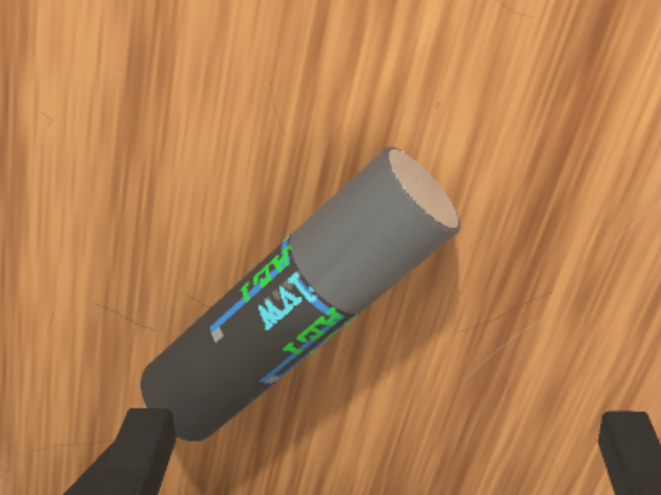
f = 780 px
> how far away is the battery at (302, 294) from the surface at (625, 384)
In cm, please. Format: JSON
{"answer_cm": 7.0}
> Please tell me the depth of the battery at (302, 294) as seen from the camera. In cm, please. Format: JSON
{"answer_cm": 12.9}
> For my depth test, please say which of the surface at (111, 384) and the surface at (205, 176) is the farther object. Format: JSON
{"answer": "surface at (111, 384)"}
> How much distance separates the camera from the surface at (424, 202) in cm? Format: JSON
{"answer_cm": 12.2}
> Compare the surface at (283, 386) with the surface at (628, 89): which one is closer to the camera? Format: JSON
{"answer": "surface at (628, 89)"}
